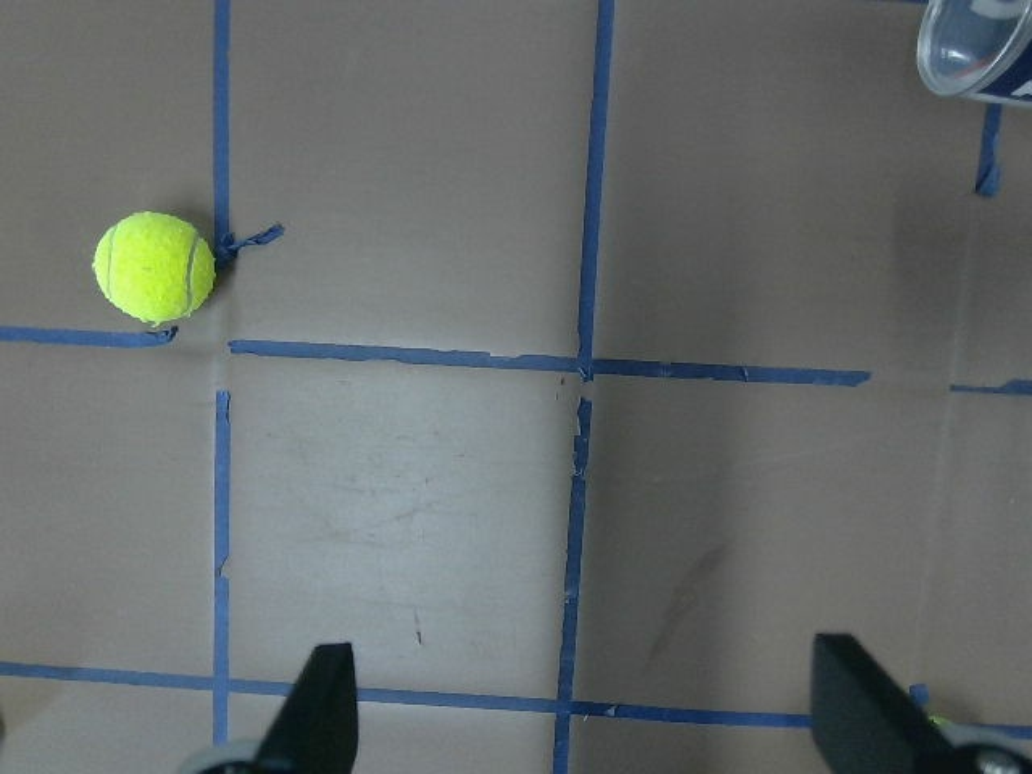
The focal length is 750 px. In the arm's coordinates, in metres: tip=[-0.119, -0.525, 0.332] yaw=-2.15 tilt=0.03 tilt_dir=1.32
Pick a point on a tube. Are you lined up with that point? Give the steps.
Tube: pixel (976, 45)
Where the gripper would land: (555, 417)
Offset right in the image ≈ 0.226 m
Offset up in the image ≈ 0.210 m
Image right, in the arm's axes = (cos(yaw), sin(yaw)) = (cos(-2.15), sin(-2.15)) = (-0.547, -0.837)
Image up, in the arm's axes = (-sin(yaw), cos(yaw)) = (0.837, -0.547)
Move = offset right × image right + offset up × image up = 0.226 × (-0.547, -0.837) + 0.210 × (0.837, -0.547) = (0.052, -0.304) m
Target = tip + move = (-0.119, -0.525) + (0.052, -0.304) = (-0.067, -0.829) m
Length of the move = √(0.052² + (-0.304)²) = 0.308 m
Lined up (within 0.02 m)? 0.308 ≥ 0.02, so no
